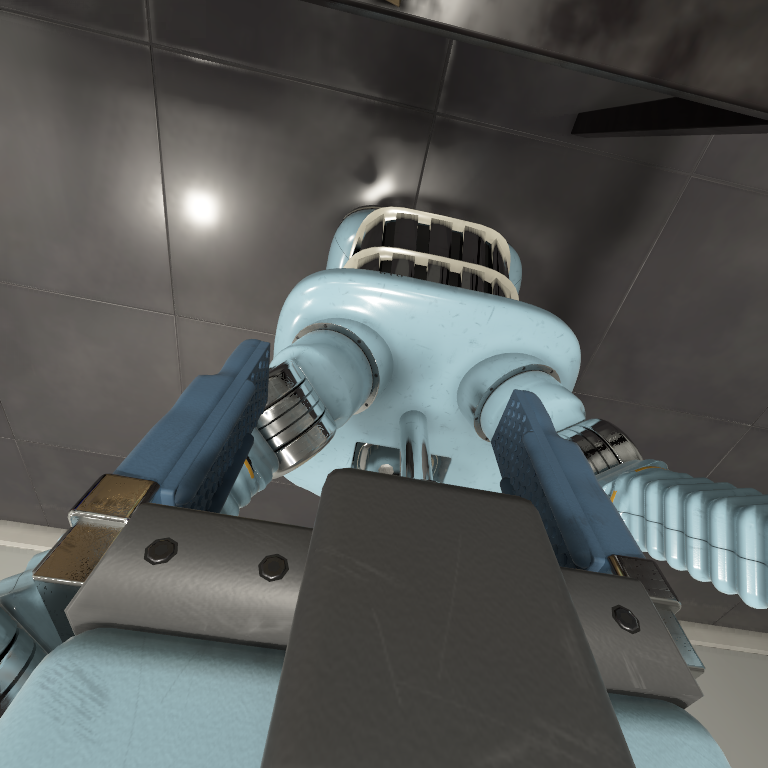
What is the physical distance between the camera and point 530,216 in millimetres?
956

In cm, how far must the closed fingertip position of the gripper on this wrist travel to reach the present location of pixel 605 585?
10.0

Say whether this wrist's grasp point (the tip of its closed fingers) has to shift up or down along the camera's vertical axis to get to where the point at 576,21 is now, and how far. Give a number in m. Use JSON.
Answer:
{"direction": "up", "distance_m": 0.242}

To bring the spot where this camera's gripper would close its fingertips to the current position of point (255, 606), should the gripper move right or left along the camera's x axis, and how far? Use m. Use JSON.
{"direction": "left", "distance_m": 0.021}

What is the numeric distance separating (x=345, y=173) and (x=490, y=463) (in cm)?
72.8

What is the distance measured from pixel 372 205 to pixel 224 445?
0.922 meters

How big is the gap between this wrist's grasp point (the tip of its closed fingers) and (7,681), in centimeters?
23.2

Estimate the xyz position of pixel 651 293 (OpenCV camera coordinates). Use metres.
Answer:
(0.711, -0.241, 1.044)

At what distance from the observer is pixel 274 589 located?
61 mm

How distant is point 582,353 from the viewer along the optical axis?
3.748ft

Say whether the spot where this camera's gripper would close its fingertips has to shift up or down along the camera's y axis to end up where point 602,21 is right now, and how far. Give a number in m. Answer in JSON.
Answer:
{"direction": "up", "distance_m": 0.241}

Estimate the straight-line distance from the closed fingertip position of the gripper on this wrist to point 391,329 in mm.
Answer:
460

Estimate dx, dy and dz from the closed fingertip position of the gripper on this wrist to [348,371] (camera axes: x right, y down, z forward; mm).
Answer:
(-50, -22, 382)

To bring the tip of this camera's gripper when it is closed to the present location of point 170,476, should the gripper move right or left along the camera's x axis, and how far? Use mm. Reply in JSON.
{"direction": "left", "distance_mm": 49}

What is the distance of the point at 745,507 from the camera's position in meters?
0.293

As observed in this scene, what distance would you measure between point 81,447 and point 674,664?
5.760 ft

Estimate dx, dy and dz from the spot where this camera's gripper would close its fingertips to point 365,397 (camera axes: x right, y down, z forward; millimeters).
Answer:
(-29, 16, 425)

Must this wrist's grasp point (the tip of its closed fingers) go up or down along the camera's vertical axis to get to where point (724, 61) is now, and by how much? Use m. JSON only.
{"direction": "up", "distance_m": 0.222}

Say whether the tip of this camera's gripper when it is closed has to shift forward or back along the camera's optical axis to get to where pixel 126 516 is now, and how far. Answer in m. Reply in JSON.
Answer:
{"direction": "back", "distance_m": 0.083}

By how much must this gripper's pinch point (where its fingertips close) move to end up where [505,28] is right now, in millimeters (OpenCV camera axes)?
(79, -240, 102)
